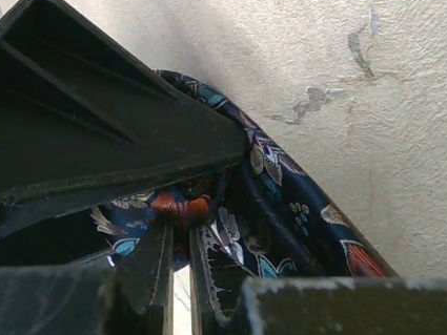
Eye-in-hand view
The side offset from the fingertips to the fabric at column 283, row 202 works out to 29 millimeters right.
